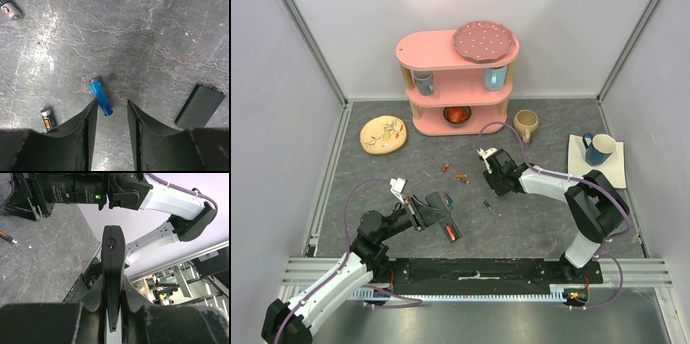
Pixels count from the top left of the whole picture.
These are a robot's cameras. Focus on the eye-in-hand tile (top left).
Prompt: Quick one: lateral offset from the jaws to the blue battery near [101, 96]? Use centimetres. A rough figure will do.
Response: 1cm to the left

